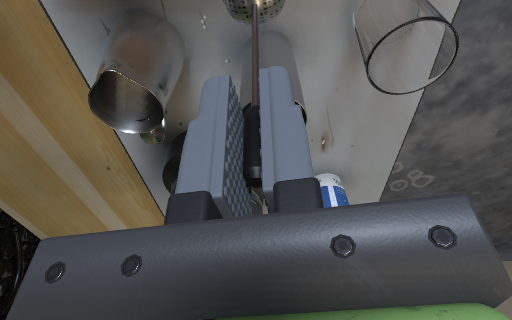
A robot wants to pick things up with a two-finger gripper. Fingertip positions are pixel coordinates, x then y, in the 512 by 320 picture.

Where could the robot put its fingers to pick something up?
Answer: [[95, 50], [181, 84]]

